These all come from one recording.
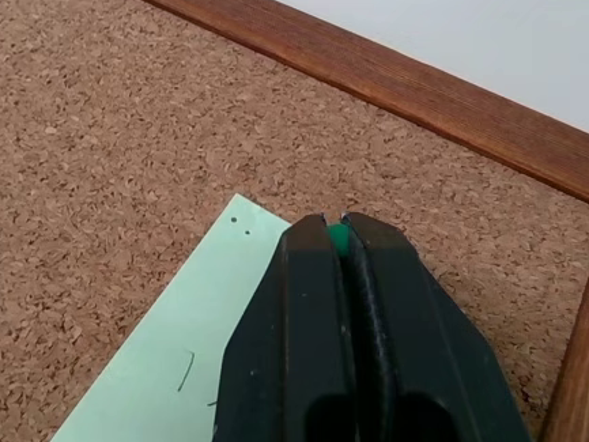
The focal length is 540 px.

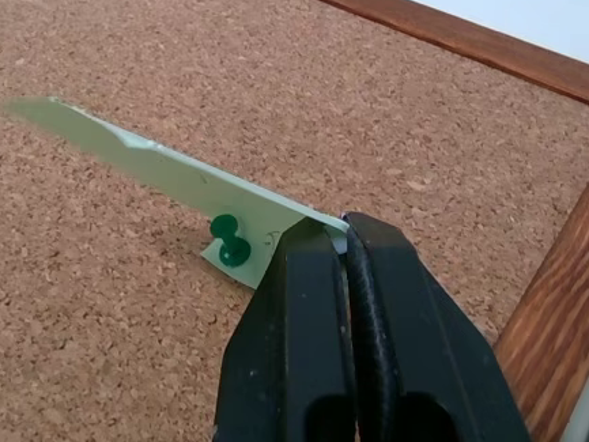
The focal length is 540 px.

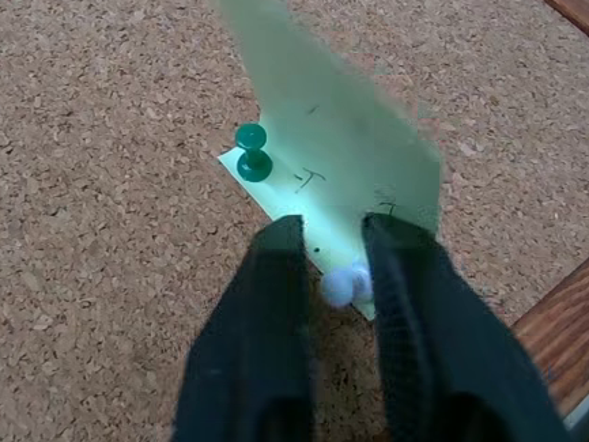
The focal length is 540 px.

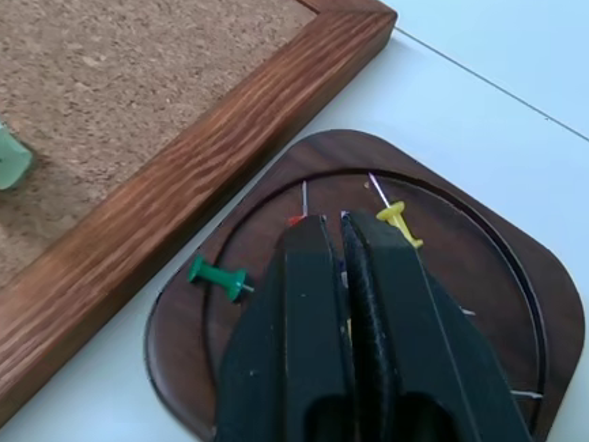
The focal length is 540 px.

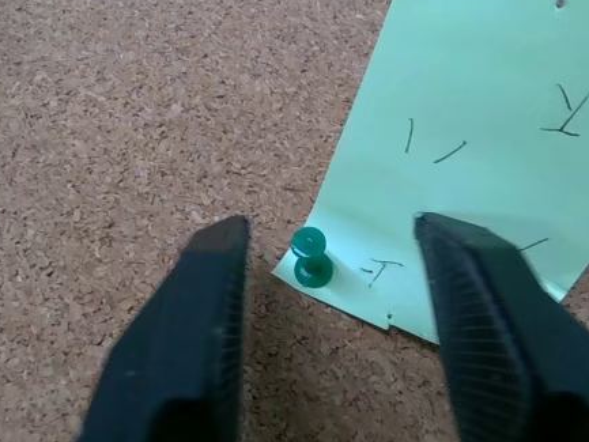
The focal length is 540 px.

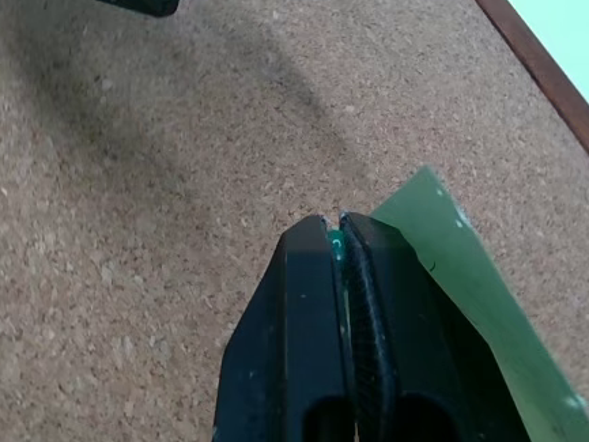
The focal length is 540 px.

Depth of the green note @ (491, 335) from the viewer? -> 77 mm.
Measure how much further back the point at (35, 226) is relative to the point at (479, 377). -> 77 mm.
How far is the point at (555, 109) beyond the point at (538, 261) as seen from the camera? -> 50 mm.
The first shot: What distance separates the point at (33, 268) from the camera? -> 105 mm.
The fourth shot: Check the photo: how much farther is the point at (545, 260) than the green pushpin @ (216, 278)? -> 21 mm.
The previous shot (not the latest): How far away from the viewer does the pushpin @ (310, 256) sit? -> 107 mm.
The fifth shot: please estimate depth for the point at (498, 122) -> 97 mm.
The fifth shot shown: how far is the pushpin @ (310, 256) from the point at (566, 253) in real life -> 46 mm.
